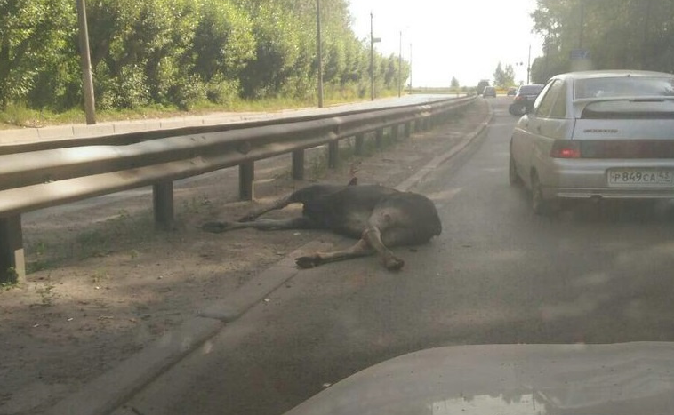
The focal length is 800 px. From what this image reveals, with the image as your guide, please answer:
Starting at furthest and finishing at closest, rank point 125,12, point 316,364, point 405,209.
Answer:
point 125,12, point 405,209, point 316,364

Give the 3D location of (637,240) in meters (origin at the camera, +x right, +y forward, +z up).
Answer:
(2.71, 7.26, -0.30)

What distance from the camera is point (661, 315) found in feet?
15.8

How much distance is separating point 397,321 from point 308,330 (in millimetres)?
543

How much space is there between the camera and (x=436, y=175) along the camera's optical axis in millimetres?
12301

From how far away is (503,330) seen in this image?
4571 millimetres

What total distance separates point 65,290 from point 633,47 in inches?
1786

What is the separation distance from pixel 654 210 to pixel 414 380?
7221 mm

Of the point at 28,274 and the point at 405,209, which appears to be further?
the point at 405,209

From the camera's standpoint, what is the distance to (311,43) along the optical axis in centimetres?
5479

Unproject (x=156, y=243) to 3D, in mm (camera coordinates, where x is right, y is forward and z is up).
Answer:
(-1507, 6714, -298)

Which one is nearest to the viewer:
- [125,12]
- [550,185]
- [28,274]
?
[28,274]

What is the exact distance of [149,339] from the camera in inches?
173

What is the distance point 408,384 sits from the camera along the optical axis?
2492 mm

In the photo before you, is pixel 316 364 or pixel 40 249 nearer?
pixel 316 364

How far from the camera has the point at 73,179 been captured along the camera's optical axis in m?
5.53

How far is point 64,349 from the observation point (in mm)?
4172

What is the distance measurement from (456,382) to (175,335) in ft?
7.76

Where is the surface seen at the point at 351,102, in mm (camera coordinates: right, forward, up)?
(1252, 68490, 8955)

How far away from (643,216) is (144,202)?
559 centimetres

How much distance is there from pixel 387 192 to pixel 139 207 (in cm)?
333

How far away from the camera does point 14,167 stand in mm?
4911
